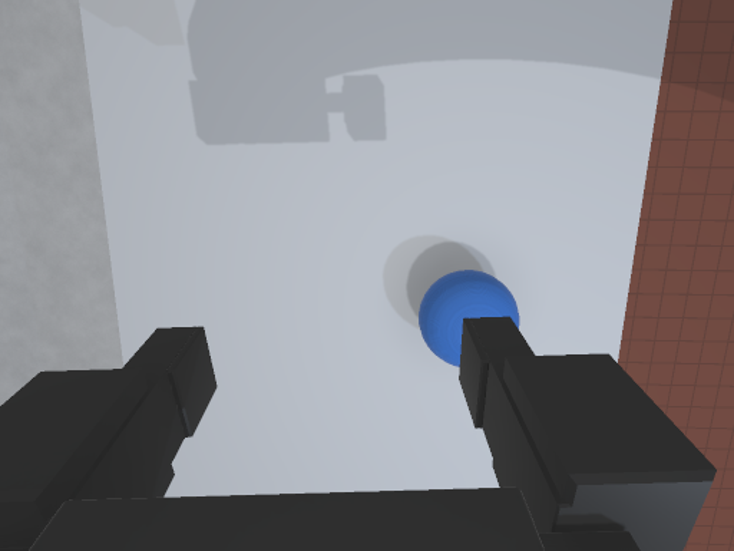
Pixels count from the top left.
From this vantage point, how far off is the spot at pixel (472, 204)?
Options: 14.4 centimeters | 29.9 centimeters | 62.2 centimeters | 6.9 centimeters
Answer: 29.9 centimeters
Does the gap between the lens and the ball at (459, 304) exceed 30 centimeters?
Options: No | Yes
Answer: No
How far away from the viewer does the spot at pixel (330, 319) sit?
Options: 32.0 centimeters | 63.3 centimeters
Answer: 32.0 centimeters
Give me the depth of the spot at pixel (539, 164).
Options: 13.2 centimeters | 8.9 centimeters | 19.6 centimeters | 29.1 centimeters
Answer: 29.1 centimeters
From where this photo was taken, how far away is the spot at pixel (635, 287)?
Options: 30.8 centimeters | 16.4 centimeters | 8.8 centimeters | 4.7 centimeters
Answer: 30.8 centimeters
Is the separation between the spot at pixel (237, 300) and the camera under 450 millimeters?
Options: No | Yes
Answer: Yes
